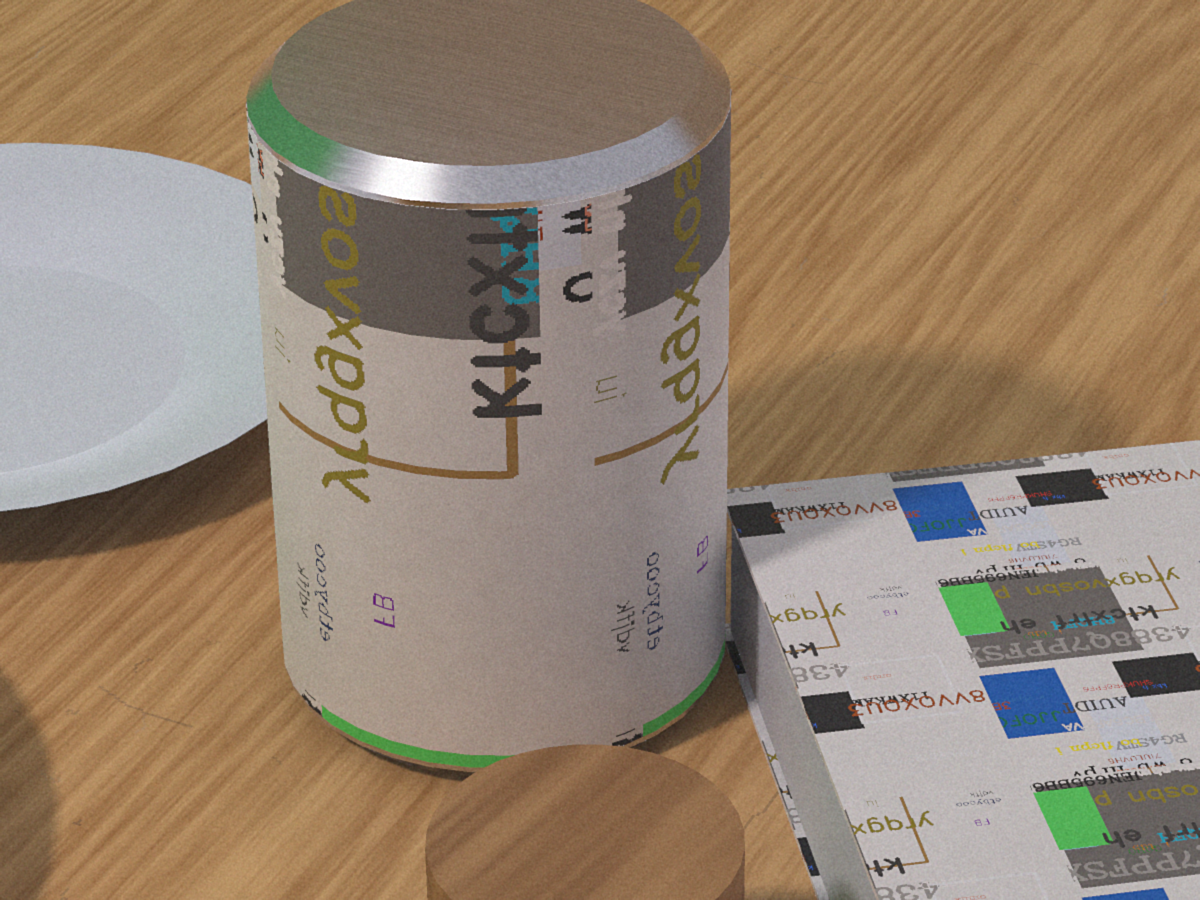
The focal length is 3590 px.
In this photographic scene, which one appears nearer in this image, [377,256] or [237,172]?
[377,256]

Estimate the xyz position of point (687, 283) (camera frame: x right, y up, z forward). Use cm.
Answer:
(1.3, 2.5, 54.1)

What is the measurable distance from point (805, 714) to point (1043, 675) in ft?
0.124

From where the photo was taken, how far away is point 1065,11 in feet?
2.693

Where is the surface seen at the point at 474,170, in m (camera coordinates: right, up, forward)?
(-0.018, 0.040, 0.518)

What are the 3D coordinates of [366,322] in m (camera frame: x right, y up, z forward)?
(-0.035, 0.019, 0.532)

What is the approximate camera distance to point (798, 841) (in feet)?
1.834

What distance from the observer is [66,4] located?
829 millimetres

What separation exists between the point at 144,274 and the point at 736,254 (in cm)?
11.9

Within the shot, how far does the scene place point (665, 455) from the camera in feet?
1.811

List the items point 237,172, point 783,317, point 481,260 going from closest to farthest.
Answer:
point 481,260 → point 783,317 → point 237,172

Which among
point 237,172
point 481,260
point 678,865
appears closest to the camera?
point 678,865

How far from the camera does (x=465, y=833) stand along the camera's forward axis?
1.620 feet

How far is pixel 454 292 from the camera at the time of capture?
524mm

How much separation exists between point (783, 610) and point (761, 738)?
2.7cm

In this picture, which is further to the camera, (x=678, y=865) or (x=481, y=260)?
(x=481, y=260)

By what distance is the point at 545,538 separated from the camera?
0.548 metres

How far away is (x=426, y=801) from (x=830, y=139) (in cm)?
24.4

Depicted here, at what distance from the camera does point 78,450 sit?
654 mm

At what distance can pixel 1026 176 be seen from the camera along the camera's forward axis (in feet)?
2.465

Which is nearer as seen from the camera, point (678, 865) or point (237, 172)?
point (678, 865)

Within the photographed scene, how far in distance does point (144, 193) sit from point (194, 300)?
0.036 metres
